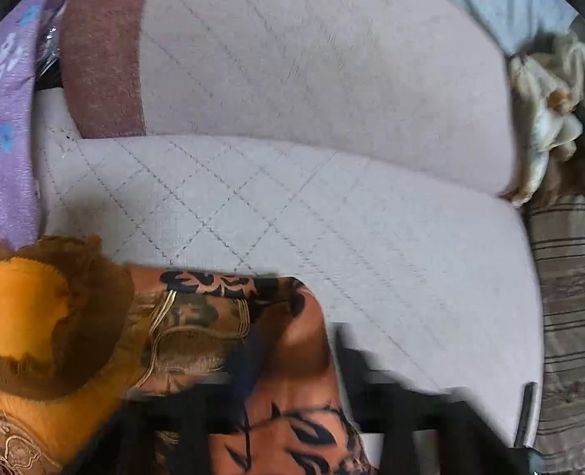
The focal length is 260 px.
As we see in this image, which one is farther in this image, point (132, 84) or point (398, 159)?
point (398, 159)

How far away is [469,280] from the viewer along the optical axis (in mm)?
259

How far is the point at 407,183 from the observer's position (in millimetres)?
271

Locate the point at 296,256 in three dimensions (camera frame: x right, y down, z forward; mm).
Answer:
(3, 14, 188)

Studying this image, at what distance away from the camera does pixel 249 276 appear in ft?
0.558

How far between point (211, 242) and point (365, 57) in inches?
7.66

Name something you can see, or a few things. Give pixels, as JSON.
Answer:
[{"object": "crumpled pale garment", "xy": [559, 104]}, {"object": "striped blanket", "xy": [576, 311]}]

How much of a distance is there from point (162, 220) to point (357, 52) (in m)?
0.200

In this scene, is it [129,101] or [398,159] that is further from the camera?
[398,159]

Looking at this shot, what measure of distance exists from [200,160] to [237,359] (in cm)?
15.7

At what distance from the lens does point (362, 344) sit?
18.1 centimetres

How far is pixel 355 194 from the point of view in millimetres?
232

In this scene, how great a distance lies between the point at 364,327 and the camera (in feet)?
0.614

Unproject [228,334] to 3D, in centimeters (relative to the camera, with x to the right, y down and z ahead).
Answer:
(-3.5, 5.2, 12.8)

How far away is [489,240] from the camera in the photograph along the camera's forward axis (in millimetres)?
313

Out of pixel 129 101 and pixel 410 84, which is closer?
pixel 129 101

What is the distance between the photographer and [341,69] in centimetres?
17.5

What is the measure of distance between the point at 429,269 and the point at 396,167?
12.2 centimetres
